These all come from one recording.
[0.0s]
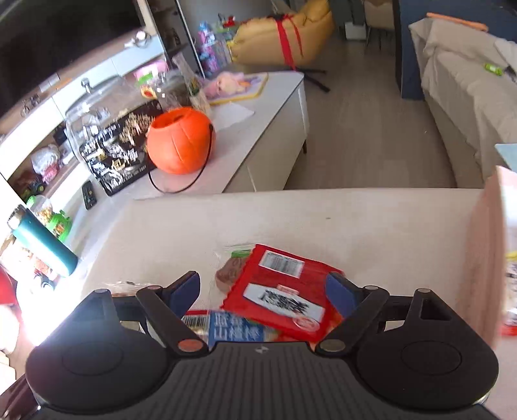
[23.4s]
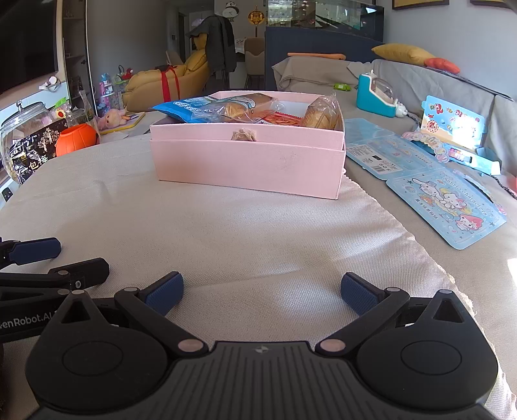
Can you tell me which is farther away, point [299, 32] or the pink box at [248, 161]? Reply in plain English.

Of point [299, 32] and the pink box at [248, 161], the one farther from the camera is point [299, 32].

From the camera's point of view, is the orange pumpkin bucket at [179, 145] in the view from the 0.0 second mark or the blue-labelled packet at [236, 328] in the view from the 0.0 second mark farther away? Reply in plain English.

Comparing the orange pumpkin bucket at [179, 145] in the view from the 0.0 second mark and the blue-labelled packet at [236, 328] in the view from the 0.0 second mark, the more distant object is the orange pumpkin bucket.

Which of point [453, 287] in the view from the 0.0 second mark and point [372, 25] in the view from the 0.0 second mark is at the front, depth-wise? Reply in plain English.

Of point [372, 25] in the view from the 0.0 second mark and point [453, 287] in the view from the 0.0 second mark, the one nearer the lens is point [453, 287] in the view from the 0.0 second mark.

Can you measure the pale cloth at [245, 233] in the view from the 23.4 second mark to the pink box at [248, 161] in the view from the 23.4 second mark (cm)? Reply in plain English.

In the real scene, the pale cloth at [245, 233] in the view from the 23.4 second mark and the pink box at [248, 161] in the view from the 23.4 second mark are separated by 7.0 cm, point to point.

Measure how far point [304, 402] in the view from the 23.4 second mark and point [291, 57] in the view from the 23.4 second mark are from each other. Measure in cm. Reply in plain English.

The vector from point [304, 402] in the view from the 23.4 second mark to point [291, 57] in the view from the 23.4 second mark has a length of 180.0 cm.

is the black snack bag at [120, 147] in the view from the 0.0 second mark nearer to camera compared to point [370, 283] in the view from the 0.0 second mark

No

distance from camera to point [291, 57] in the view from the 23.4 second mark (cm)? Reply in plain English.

The camera sees point [291, 57] in the view from the 23.4 second mark at a depth of 140.3 cm.

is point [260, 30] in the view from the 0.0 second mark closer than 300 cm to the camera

Yes

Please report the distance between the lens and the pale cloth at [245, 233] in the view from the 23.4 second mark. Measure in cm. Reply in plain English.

The depth of the pale cloth at [245, 233] in the view from the 23.4 second mark is 18.9 cm.

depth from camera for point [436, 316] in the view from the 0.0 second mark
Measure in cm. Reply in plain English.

Point [436, 316] in the view from the 0.0 second mark lies at roughly 6.5 cm from the camera.

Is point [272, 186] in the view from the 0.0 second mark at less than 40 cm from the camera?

No

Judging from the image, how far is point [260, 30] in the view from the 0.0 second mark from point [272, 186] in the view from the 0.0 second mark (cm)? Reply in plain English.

From point [260, 30] in the view from the 0.0 second mark to point [272, 186] in the view from the 0.0 second mark it is 115.5 cm.

